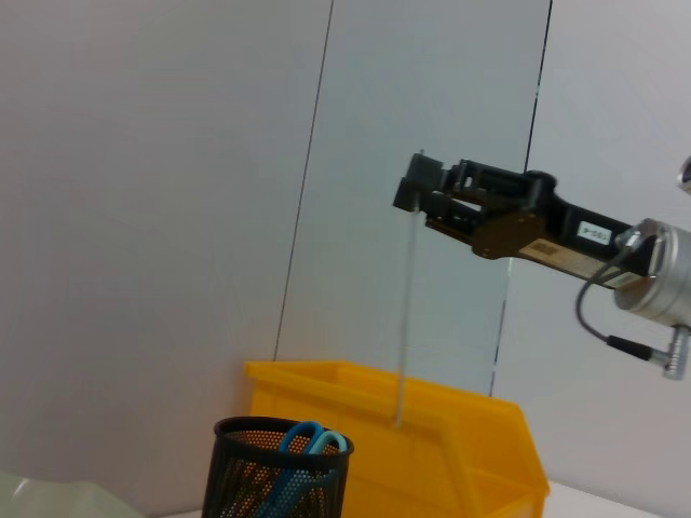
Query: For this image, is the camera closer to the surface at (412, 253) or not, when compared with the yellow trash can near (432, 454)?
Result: no
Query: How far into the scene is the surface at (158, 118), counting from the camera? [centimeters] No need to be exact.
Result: 47 centimeters
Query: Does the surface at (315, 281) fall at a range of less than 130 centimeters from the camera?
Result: yes
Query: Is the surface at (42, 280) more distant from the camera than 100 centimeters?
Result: no
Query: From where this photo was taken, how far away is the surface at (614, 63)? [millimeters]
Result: 850 millimeters
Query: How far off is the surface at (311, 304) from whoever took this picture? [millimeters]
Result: 620 millimeters
